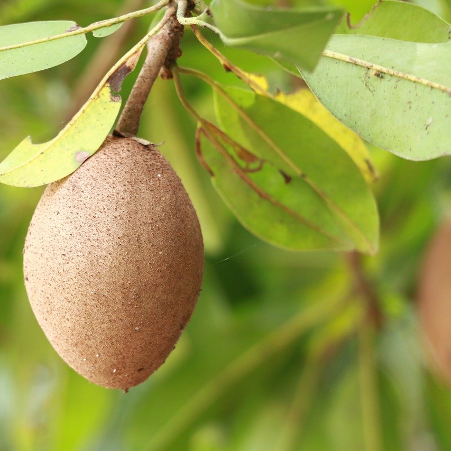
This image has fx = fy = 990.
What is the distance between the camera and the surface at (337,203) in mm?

The surface at (337,203) sits about 344 mm away.

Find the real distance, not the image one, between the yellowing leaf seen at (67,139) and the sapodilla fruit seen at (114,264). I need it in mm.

Close to 43 mm.

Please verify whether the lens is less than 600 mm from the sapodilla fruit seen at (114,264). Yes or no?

Yes.

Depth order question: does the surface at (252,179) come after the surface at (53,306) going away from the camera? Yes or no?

Yes.

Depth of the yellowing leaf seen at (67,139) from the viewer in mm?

Estimated at 302 mm.

